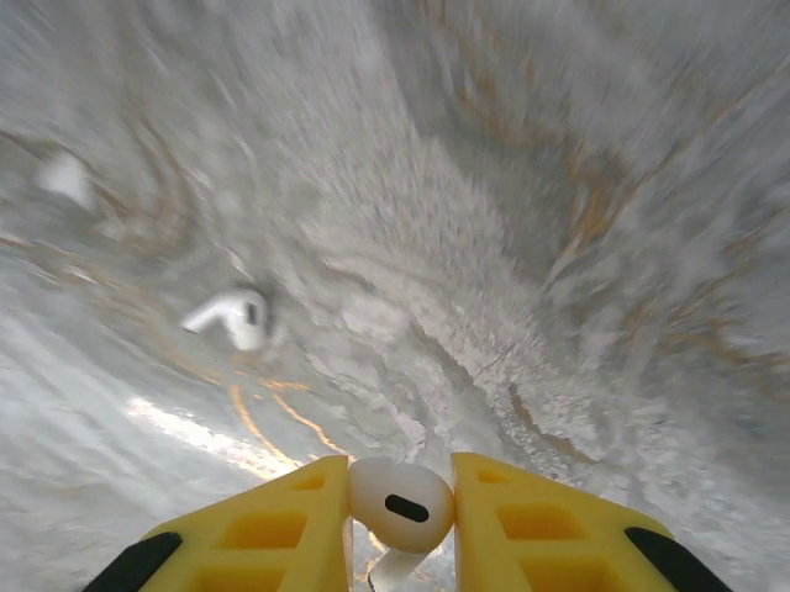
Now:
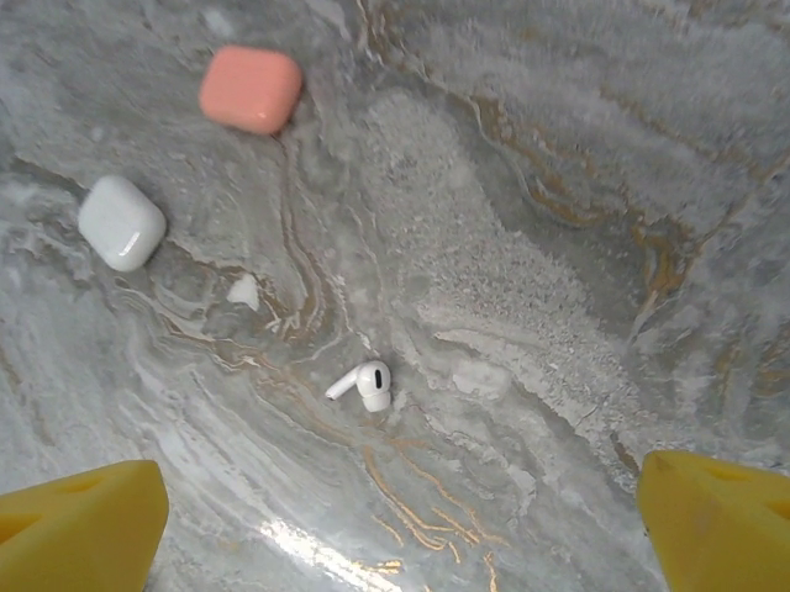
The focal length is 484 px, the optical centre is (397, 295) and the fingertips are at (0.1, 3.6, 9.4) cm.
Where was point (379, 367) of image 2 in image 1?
[254, 300]
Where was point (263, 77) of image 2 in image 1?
out of view
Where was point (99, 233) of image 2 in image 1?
out of view
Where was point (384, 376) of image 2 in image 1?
[259, 310]
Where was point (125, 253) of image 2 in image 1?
out of view
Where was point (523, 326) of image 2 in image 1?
[430, 260]
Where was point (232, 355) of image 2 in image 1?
[53, 264]
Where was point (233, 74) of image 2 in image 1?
out of view
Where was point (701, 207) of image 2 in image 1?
[645, 141]
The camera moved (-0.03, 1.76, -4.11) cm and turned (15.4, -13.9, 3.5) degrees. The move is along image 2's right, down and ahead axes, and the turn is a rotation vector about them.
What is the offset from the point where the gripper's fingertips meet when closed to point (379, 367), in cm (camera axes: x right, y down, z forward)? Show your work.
In image 1: (254, 300)
Lens distortion: small
Corrected for the turn = (254, 300) rotated by (-15.4, 13.9, -3.5) degrees = (377, 437)
Parallax in y = 437 - 367 = 70 px
Pixels from centre = 437 - 295 = 142 px
Depth = (focal length * move down - pixels from centre * move ahead) / parallax = (484 * 1.76 - 142 * (-4.11)) / 70 = (851.84 - (-583.62)) / 70 = 1435.46 / 70 = 20.5 cm
Right of the camera = (x - centre x) * depth / focal length = (379 - 397) * 20.5 / 484 = -0.8 cm
Down from the camera = (y - centre y) * depth / focal length = (367 - 295) * 20.5 / 484 = 3.0 cm
From the fingertips = (right, down, depth) - fingertips = (-0.8, 3.0, 20.5) - (0.1, 3.6, 9.4) = (-0.9, -0.6, 11.1) cm
Is that point where the fingertips would close? no
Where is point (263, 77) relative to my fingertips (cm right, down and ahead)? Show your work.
In image 1: out of view, so can't triangulate
Depth: about 25.4 cm
Right of the camera: about -7.1 cm
Down from the camera: about -11.6 cm
From the fingertips = (right, down, depth) - fingertips = (-7.1, -11.6, 25.4) - (0.1, 3.6, 9.4) = (-7.2, -15.2, 16.0) cm
Is that point where the fingertips would close? no
